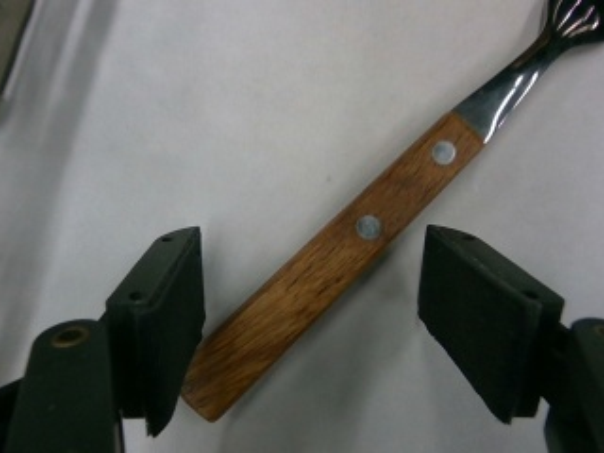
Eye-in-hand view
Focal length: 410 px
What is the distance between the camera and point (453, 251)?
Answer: 8.2cm
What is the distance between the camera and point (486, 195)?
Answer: 11.7cm
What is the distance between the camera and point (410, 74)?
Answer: 12.1cm
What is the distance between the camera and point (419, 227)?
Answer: 11.5cm
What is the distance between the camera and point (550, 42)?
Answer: 12.1cm
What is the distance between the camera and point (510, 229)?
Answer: 11.6cm
